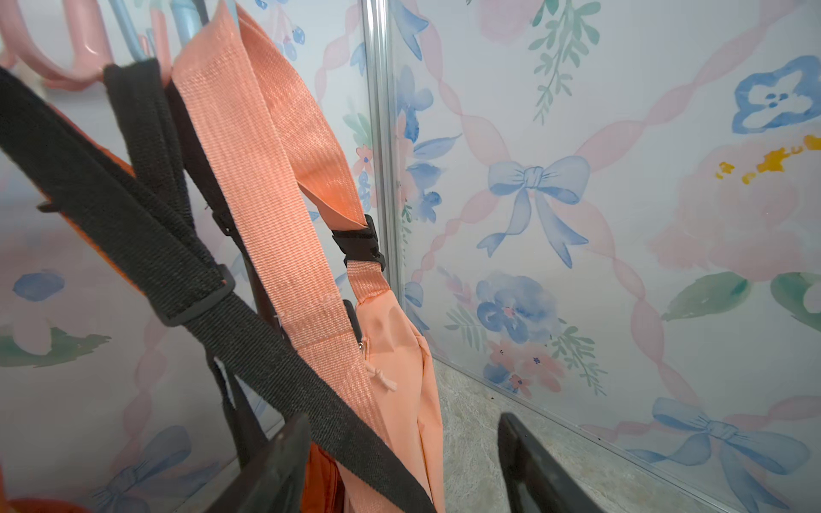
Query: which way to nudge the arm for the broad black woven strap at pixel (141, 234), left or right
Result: Left.
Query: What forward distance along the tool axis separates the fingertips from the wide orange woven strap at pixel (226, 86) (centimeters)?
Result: 10.6 centimeters.
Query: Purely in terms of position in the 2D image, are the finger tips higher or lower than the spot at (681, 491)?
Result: Higher.
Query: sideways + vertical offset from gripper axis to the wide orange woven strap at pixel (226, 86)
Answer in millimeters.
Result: 91 millimeters left / 96 millimeters up.
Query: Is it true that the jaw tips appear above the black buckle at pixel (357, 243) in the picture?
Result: No.
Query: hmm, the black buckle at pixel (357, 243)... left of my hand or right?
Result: Left.
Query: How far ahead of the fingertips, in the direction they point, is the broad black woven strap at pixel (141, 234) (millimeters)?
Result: 52 millimeters.
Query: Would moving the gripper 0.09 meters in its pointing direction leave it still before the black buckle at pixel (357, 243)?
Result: Yes.
